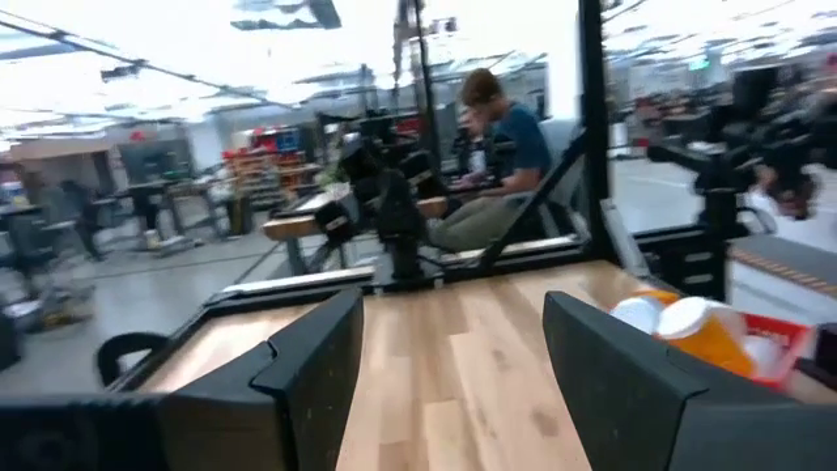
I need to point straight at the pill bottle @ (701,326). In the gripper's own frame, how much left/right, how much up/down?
right 21.4 cm, down 12.5 cm

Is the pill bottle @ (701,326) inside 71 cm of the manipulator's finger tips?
yep

